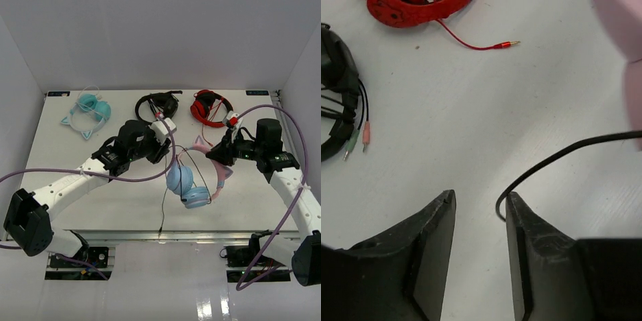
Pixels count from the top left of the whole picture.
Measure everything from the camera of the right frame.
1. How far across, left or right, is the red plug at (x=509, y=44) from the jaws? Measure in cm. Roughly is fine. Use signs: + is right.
3
